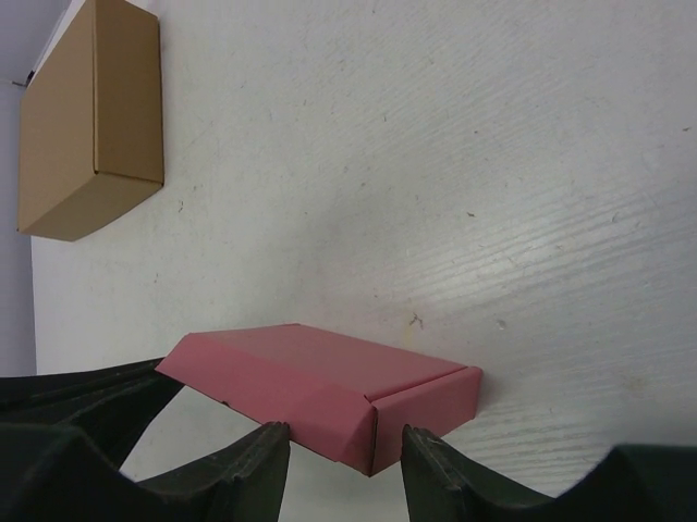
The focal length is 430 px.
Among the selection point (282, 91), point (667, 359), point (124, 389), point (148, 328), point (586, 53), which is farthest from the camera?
point (148, 328)

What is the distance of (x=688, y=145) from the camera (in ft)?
0.49

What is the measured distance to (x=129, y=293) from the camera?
1.478ft

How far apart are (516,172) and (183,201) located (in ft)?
0.96

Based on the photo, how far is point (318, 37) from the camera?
0.28m

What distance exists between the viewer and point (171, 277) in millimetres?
391

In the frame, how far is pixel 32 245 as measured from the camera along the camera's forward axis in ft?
2.34

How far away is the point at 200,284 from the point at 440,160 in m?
0.23

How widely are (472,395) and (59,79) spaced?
0.49 m

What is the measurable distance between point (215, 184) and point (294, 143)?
96 millimetres

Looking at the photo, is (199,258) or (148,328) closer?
(199,258)

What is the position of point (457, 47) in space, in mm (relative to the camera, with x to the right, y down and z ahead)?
(55, -106, 211)

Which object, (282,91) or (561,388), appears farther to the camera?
(282,91)

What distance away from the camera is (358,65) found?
0.832 feet

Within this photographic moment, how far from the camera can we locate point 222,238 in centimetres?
33.9

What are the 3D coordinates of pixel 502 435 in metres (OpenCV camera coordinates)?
(0.070, 0.078, 0.189)

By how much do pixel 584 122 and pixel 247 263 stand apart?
0.754ft

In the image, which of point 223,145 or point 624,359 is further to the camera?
point 223,145

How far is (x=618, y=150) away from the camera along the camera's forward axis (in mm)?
164

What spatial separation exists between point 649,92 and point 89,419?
26.3 centimetres

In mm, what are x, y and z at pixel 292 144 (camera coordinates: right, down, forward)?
(-36, -78, 289)

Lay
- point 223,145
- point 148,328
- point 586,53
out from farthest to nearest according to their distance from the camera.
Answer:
point 148,328, point 223,145, point 586,53

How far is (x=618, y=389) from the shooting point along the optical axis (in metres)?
0.16
